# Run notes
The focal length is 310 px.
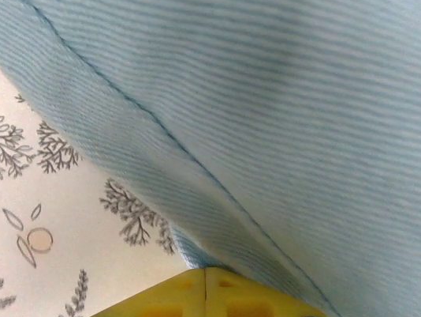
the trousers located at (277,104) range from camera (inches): 3.1
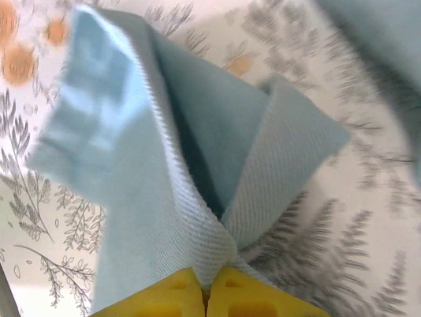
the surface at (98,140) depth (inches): 8.3
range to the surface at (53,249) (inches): 8.0
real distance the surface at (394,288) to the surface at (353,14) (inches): 6.5
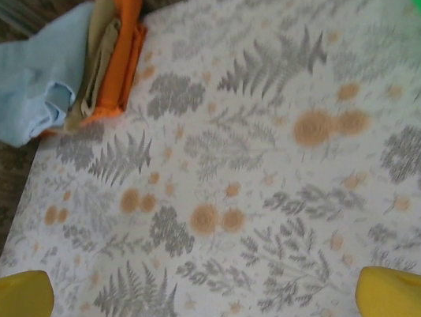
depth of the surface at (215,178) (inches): 16.0
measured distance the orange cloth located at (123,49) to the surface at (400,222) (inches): 20.1
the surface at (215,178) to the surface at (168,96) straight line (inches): 7.3
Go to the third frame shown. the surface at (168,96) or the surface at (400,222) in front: surface at (400,222)
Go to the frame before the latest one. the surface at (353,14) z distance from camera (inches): 7.7
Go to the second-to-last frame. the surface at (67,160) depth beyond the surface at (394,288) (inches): 1.5
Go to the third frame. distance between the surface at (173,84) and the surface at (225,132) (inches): 5.9
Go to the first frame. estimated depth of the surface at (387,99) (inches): 3.0
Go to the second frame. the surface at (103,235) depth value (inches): 7.8
